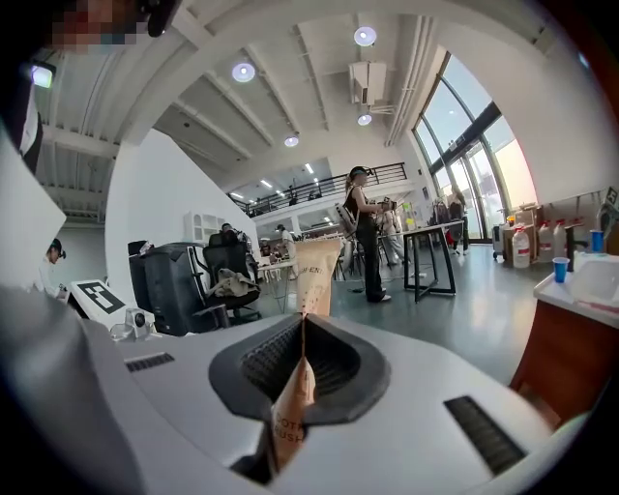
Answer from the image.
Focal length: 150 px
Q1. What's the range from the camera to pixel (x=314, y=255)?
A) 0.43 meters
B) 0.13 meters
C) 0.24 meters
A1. B

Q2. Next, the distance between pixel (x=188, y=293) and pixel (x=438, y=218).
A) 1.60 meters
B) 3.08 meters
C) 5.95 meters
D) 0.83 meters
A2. C

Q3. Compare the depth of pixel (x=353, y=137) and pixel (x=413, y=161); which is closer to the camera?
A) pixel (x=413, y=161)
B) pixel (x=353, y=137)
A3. A

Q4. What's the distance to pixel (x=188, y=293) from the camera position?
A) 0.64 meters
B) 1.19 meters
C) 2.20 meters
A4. B

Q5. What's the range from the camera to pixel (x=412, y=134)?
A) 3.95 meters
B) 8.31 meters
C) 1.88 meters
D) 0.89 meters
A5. A

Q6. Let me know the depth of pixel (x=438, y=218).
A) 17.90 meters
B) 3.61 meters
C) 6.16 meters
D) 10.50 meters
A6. B

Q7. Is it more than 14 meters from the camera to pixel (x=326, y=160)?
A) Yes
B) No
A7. B

